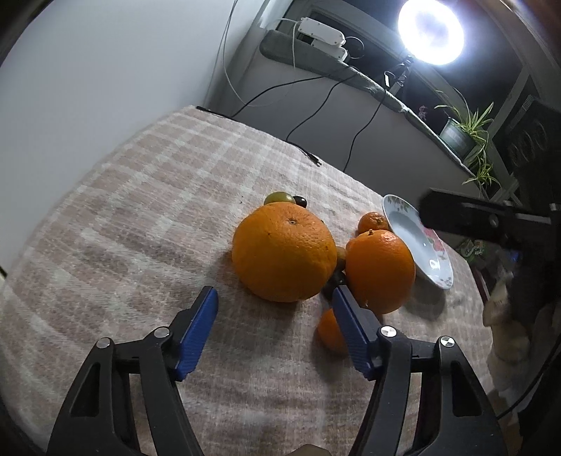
Between point (128, 205) and point (259, 72), which is nearer the lens? Answer in a sentence.
Point (128, 205) is in front.
In three-dimensional space, how far apart are point (240, 266) and point (305, 350) (mm)? Answer in a sentence.
It's about 76 mm.
What is the direct line distance between point (259, 72) and point (268, 380) (mm)? Answer in a sentence.
It's about 624 mm.
Compute the depth of point (305, 350) in camera coordinates. Use mm. Answer in a sentence.
It's roughly 136 mm from the lens.
How distant is point (148, 278) from point (128, 205) (mm)? Tell me briefly.
Around 70 mm.
Does the gap between the lens and point (240, 266) exceed 70 mm? Reply YES or NO.
YES.
From the camera's point of view, is point (398, 287) more than 300 mm away? Reply YES or NO.
NO.
